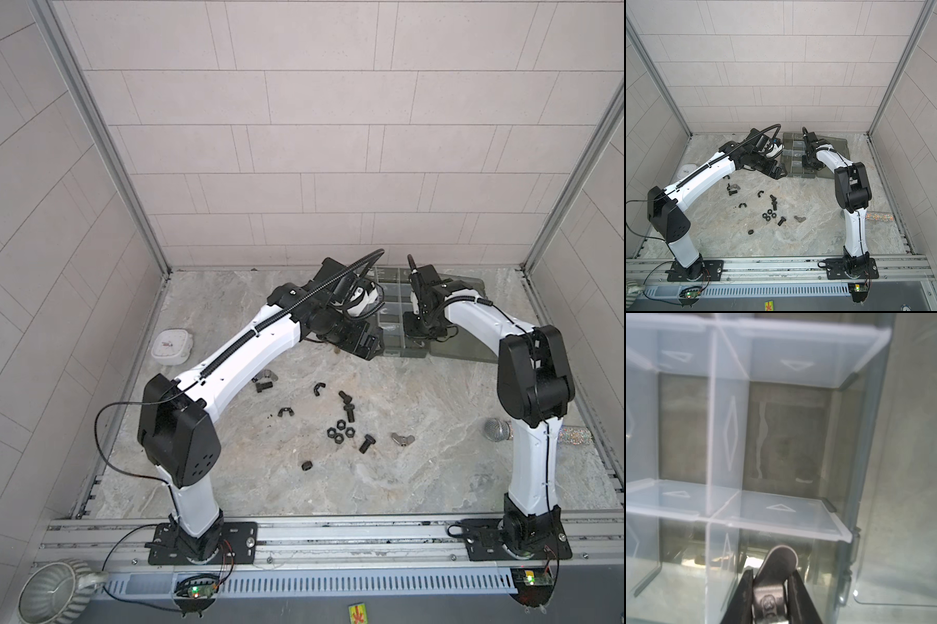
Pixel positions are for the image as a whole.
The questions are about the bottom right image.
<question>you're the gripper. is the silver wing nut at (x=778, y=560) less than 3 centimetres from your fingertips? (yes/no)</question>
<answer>yes</answer>
